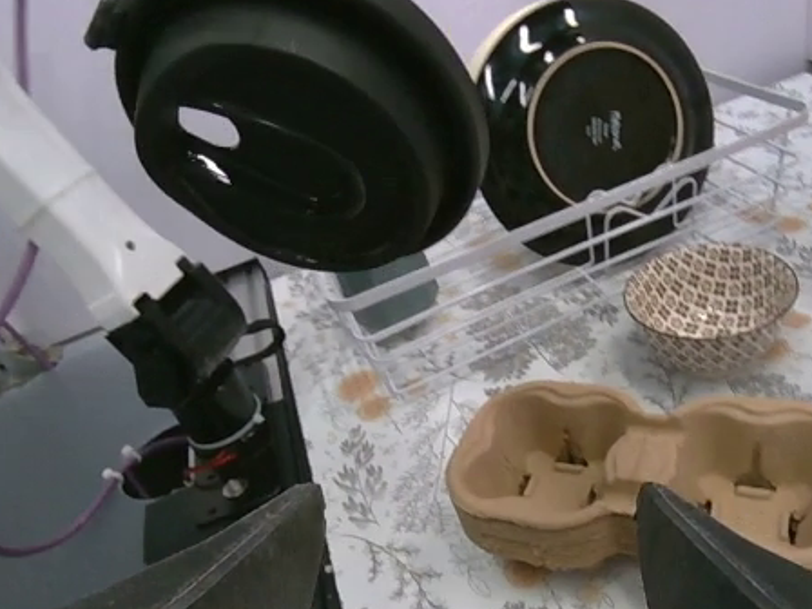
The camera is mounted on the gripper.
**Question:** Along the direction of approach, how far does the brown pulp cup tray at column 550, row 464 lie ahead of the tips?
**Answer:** About 17.7 centimeters

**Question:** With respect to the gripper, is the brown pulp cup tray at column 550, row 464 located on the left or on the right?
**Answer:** Right

